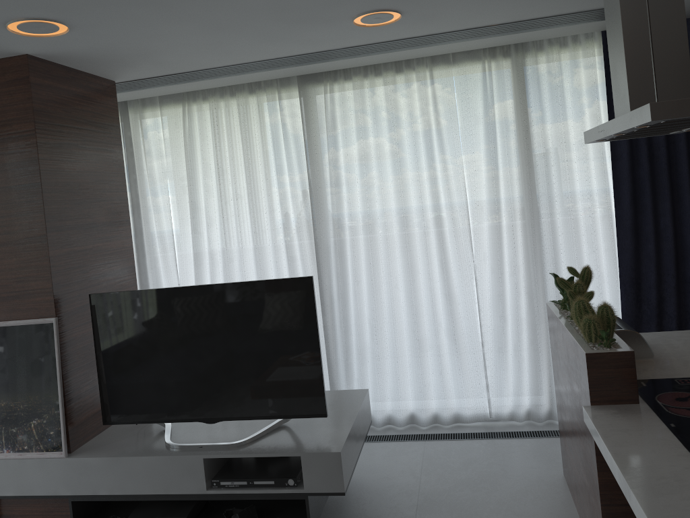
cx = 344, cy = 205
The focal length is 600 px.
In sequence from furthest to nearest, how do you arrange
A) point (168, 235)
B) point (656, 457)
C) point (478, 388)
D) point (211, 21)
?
point (168, 235), point (478, 388), point (211, 21), point (656, 457)

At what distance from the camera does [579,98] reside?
3.91 meters

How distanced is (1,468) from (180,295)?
4.19 ft

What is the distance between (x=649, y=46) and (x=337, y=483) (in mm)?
2348

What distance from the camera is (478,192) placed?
4073mm

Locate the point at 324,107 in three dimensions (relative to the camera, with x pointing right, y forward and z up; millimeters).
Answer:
(-148, 4280, 706)

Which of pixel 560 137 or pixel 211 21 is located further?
pixel 560 137

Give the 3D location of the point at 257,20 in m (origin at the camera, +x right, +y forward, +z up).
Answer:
(-0.42, 2.88, 0.89)

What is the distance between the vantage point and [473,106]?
4.06 meters

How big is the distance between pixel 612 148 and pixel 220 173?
8.89 ft

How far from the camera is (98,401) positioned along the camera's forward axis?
10.8 feet

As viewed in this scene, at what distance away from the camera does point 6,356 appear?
3.08 meters

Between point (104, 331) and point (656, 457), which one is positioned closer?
point (656, 457)

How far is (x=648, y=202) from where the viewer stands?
3.80m

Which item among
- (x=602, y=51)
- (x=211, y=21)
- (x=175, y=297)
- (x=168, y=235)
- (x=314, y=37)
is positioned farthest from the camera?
(x=168, y=235)

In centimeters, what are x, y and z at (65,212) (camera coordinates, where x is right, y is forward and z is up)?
(-150, 319, -4)

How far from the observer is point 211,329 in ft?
9.97

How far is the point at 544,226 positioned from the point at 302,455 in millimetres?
2232

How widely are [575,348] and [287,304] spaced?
1343 mm

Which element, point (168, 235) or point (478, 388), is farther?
point (168, 235)

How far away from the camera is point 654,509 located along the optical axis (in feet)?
5.10

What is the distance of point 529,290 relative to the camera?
4029mm

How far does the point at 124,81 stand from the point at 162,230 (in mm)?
1215
